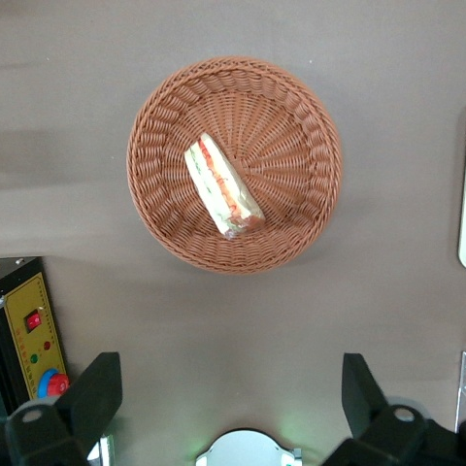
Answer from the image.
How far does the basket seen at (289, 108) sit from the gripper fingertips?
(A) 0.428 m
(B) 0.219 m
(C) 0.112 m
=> (A)
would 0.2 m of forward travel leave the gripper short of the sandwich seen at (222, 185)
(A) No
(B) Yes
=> (B)
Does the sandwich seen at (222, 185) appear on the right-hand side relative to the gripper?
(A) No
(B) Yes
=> (A)
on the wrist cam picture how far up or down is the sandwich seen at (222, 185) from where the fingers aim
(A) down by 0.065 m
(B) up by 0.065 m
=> (B)
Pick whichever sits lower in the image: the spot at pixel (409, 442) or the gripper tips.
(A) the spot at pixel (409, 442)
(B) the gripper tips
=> (A)
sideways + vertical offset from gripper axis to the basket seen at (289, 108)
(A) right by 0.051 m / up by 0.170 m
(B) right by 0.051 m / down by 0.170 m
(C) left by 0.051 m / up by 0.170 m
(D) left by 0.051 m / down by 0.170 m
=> (A)
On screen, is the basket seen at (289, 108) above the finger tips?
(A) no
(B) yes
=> (B)
